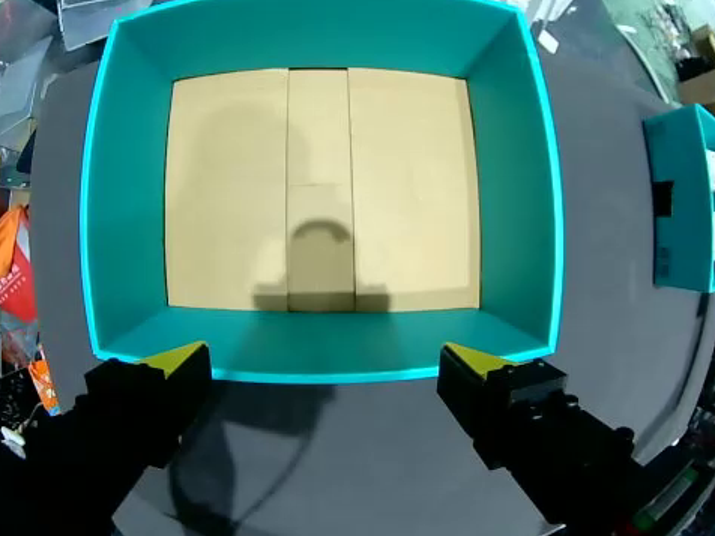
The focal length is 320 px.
Who's farther from the camera here, the spot at (340, 487) or the spot at (220, 263)? Answer: spot at (340, 487)
Who's farther from the camera here, the spot at (102, 153) or the spot at (289, 261)? Answer: spot at (289, 261)
How far into the scene is the spot at (193, 436), counting from the camera? Answer in m. Digits only. Answer: 0.345
Measure the straight-line distance from the spot at (347, 233) to the spot at (102, 153). Answer in m. Digits only. Answer: 0.249
The spot at (220, 263) to the spot at (193, 436), how far? Answer in m. Digits only. Answer: 0.249
how about the spot at (347, 233), is it farther than 0.15 m from the camera Answer: Yes.
i need the depth for the spot at (550, 50)
Answer in m. Digits only. Answer: 0.330
